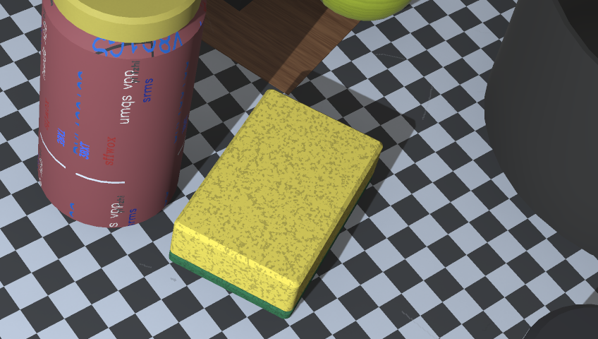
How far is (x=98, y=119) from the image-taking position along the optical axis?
597 millimetres

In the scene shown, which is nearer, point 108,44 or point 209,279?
point 108,44

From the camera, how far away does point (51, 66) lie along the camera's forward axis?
58.9cm

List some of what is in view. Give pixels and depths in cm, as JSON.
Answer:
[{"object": "sponge", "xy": [275, 203], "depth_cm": 65.6}]

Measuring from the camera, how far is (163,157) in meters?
0.634

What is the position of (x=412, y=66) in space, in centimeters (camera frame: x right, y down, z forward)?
(6.4, -5.8, 76.8)

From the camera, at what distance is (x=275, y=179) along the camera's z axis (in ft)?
2.180

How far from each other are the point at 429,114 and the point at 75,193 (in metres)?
0.210

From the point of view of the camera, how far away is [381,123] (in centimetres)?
73.9

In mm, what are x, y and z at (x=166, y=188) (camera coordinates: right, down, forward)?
(-65, 9, 661)

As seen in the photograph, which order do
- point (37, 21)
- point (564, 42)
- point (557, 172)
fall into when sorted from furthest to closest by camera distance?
point (37, 21) > point (557, 172) > point (564, 42)

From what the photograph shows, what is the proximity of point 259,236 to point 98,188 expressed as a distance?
79 mm

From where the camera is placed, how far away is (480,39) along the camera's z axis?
790mm

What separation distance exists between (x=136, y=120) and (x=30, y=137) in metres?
0.116

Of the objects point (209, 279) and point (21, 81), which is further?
point (21, 81)

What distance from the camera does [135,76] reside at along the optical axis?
1.884 ft

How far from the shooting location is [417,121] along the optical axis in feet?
2.443

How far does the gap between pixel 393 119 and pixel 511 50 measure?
0.076 meters
